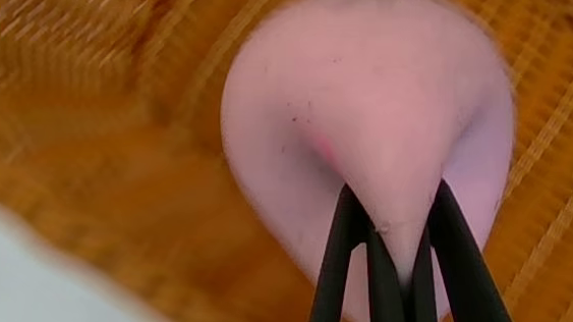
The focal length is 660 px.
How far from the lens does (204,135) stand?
1.034ft

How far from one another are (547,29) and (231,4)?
5.90 inches

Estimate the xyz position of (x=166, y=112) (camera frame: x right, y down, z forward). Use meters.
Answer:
(-0.056, -0.022, 0.318)

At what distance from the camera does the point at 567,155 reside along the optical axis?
30.0 centimetres

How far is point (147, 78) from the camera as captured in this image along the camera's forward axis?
319 millimetres

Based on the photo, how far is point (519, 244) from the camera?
29.7 centimetres

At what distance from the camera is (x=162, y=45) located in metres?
0.318

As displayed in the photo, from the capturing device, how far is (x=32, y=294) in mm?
334

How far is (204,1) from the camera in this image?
32.0cm

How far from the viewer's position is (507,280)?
0.967 feet

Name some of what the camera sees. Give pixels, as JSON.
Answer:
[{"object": "peach", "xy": [367, 99]}]

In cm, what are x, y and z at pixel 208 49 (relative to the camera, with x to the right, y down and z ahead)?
(-3.6, -5.2, 31.8)
